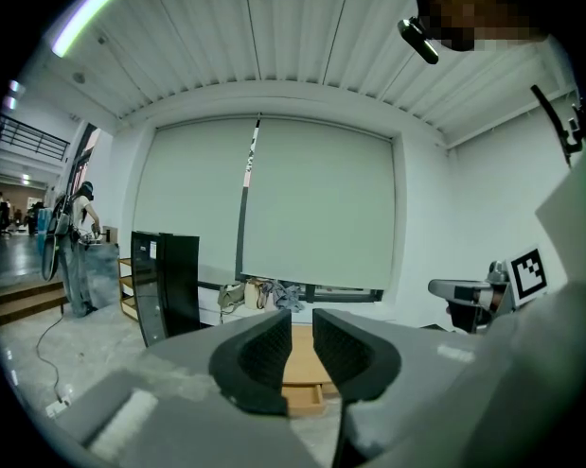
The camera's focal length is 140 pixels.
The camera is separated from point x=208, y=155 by 1.414 m.
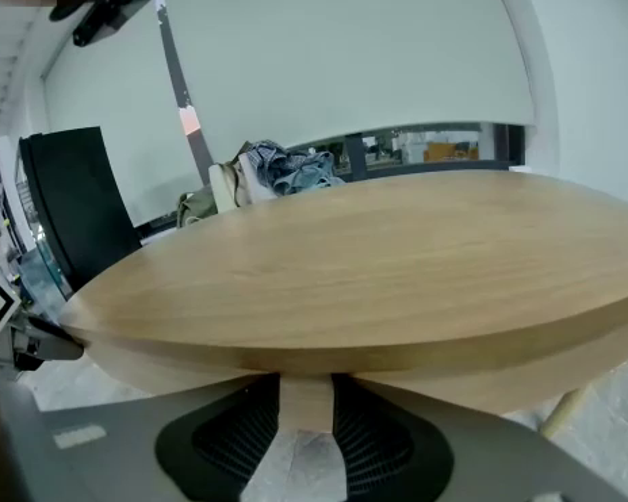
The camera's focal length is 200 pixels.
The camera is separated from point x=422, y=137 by 1.050 m.
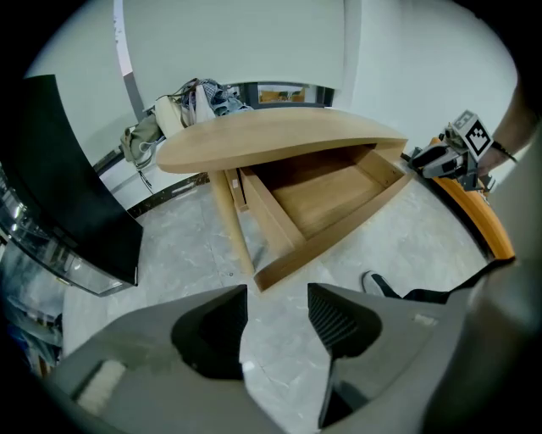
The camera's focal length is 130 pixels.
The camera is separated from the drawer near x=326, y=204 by 0.229 m.
